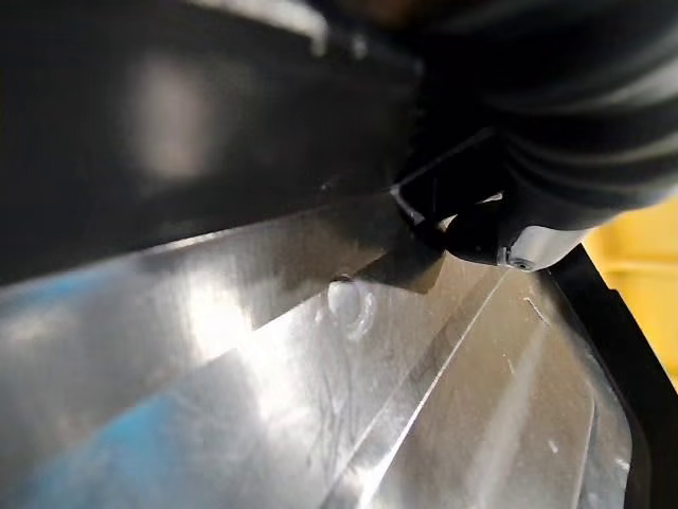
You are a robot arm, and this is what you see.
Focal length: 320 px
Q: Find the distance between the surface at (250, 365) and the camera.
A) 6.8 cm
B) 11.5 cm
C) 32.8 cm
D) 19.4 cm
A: A
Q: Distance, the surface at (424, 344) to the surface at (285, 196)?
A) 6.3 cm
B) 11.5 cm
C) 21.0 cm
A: A
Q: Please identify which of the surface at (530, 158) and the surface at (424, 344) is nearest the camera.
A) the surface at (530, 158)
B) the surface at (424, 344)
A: A
